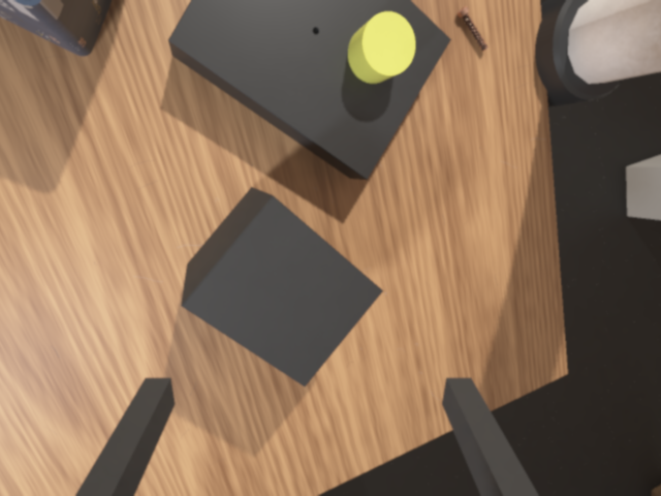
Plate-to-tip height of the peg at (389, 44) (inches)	0.9
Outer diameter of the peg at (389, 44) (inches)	1.3
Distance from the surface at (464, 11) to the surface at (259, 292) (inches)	10.1
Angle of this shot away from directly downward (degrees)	22
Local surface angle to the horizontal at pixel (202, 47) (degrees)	0
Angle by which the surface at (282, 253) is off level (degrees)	0
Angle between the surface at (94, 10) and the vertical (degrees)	0
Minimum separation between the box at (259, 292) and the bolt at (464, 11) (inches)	7.8
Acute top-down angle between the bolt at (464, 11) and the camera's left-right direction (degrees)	47
